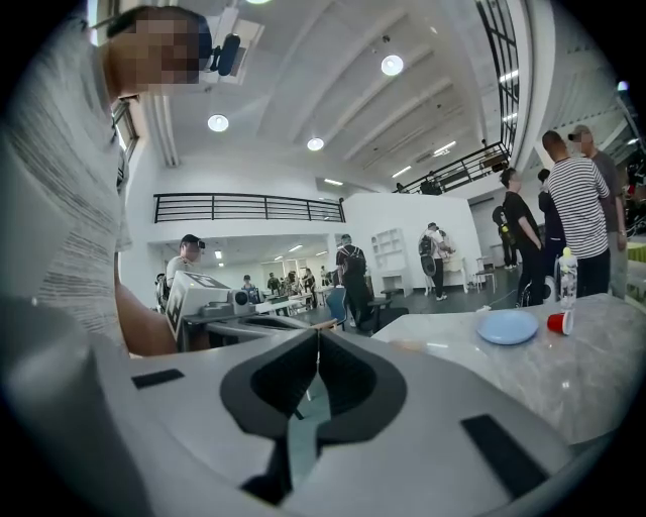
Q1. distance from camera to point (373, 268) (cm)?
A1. 478.8

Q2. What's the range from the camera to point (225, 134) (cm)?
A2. 368.4

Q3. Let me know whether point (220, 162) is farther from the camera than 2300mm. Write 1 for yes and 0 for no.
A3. 1

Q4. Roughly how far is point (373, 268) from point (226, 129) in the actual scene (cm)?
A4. 659.9

